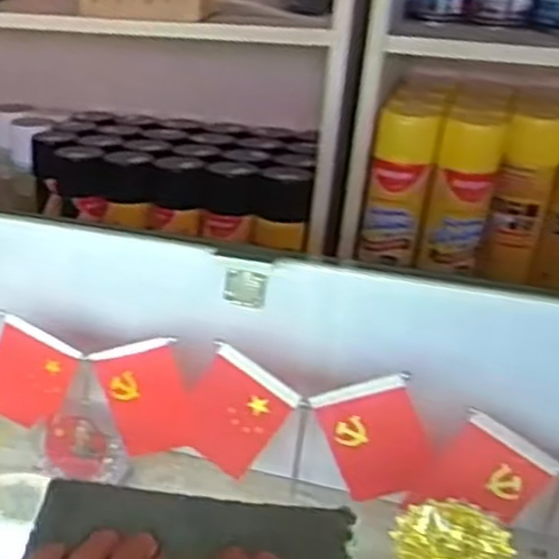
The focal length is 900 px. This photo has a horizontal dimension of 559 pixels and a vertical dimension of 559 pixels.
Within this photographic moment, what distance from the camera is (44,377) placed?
83.6 cm

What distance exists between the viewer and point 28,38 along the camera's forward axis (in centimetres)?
143.8

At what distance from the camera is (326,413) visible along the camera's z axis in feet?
2.540

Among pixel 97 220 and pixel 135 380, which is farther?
pixel 97 220

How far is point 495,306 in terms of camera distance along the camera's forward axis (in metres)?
1.216

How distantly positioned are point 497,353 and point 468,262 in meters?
0.178

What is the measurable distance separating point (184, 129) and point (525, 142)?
1.600ft

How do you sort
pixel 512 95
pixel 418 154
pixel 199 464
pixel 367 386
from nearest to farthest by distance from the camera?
pixel 367 386 < pixel 199 464 < pixel 418 154 < pixel 512 95

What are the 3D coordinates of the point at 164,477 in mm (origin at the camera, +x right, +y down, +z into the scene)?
(-114, 197, 876)

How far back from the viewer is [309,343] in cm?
123.7

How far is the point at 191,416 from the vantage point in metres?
0.823

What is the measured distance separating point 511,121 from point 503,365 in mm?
306

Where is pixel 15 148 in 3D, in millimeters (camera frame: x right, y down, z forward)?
(-390, -195, 1322)

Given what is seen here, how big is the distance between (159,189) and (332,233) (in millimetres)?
221

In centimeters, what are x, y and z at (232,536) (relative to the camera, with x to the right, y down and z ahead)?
(-2.1, 11.8, 40.3)

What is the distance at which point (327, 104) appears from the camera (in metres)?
1.088

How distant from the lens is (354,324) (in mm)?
1194

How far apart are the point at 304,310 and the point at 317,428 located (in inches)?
18.21

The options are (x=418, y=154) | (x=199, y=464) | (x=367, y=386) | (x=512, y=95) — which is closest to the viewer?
(x=367, y=386)

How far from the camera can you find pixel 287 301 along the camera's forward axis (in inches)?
49.14

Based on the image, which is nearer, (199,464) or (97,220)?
(199,464)

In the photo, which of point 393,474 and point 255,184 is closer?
point 393,474

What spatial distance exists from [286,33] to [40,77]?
50.0 cm
